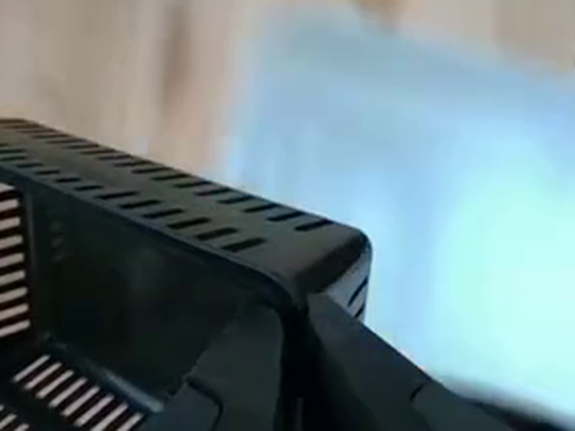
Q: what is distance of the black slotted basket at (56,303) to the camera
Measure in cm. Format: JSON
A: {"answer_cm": 18.5}
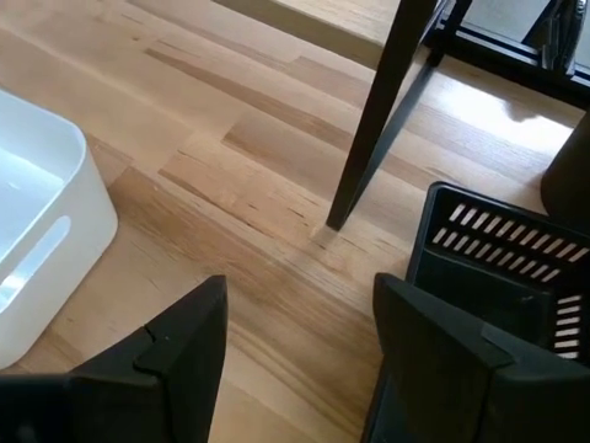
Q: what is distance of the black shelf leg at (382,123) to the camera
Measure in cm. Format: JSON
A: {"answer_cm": 17.5}
